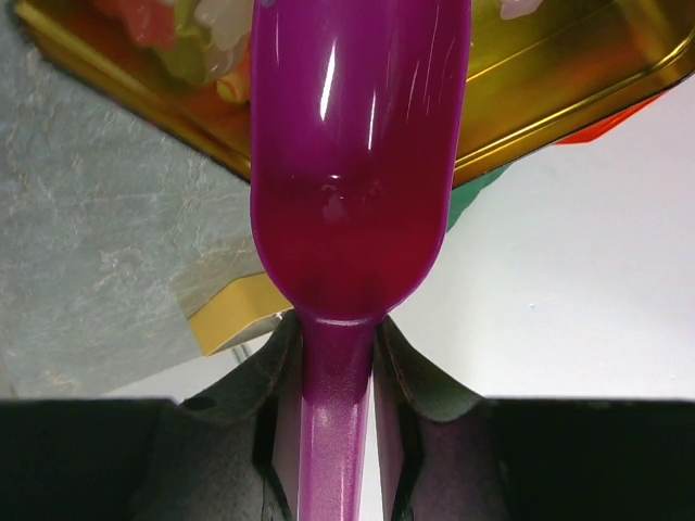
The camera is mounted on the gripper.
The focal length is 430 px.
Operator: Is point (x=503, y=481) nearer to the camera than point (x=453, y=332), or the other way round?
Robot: Point (x=503, y=481).
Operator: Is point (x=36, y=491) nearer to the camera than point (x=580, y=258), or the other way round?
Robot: Point (x=36, y=491).
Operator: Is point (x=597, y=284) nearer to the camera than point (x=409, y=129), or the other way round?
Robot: Point (x=409, y=129).
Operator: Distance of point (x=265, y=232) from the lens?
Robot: 11.8 cm.
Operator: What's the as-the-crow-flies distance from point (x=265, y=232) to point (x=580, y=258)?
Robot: 52.9 cm.
